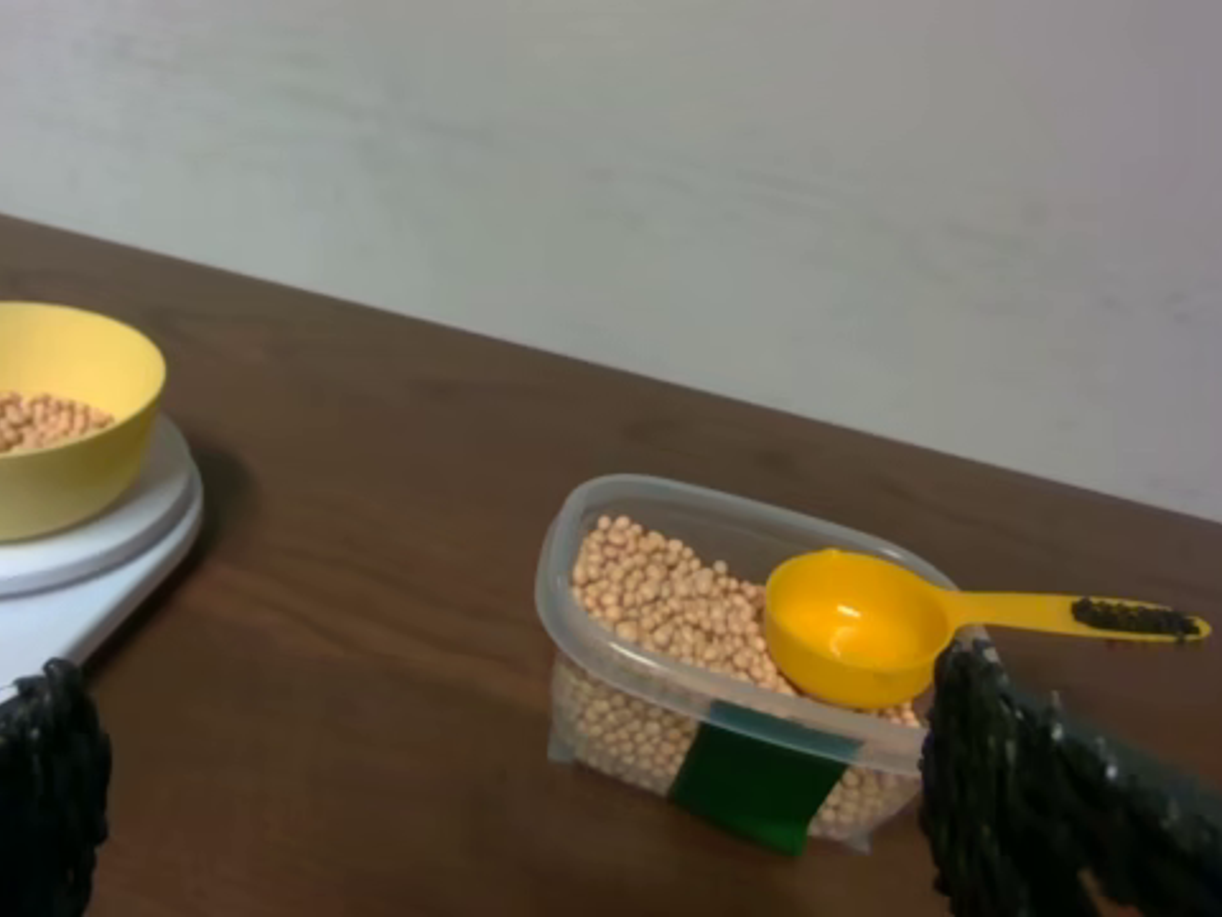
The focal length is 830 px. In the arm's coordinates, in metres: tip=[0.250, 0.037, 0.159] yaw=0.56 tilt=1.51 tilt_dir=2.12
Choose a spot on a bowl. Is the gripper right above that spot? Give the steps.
Bowl: pixel (29, 347)
Going straight down, the gripper lands: below the picture
Error right in the picture ~ -0.191 m
Error up in the picture ~ 0.259 m
Picture right, in the arm's axes = (cos(yaw), sin(yaw)) = (cos(0.56), sin(0.56)) = (0.847, 0.531)
Picture up, in the arm's axes = (-sin(yaw), cos(yaw)) = (-0.531, 0.847)
Move = error right * picture right + error up * picture up = -0.191 * (0.847, 0.531) + 0.259 * (-0.531, 0.847) = (-0.299, 0.118) m
Target = tip + move = (0.250, 0.037) + (-0.299, 0.118) = (-0.049, 0.155) m
Length of the move = sqrt((-0.299)**2 + 0.118**2) = 0.321 m
Lined up (within 0.02 m)? 0.321 >= 0.02, so no
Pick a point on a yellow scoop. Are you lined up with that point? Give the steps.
Yellow scoop: pixel (866, 622)
Going straight down, the gripper lands: below the picture
Error right in the picture ~ 0.156 m
Error up in the picture ~ 0.178 m
Picture right, in the arm's axes = (cos(yaw), sin(yaw)) = (cos(0.56), sin(0.56)) = (0.847, 0.531)
Picture up, in the arm's axes = (-sin(yaw), cos(yaw)) = (-0.531, 0.847)
Move = error right * picture right + error up * picture up = 0.156 * (0.847, 0.531) + 0.178 * (-0.531, 0.847) = (0.038, 0.234) m
Target = tip + move = (0.250, 0.037) + (0.038, 0.234) = (0.288, 0.271) m
Length of the move = sqrt(0.038**2 + 0.234**2) = 0.237 m
Lined up (within 0.02 m)? 0.237 >= 0.02, so no
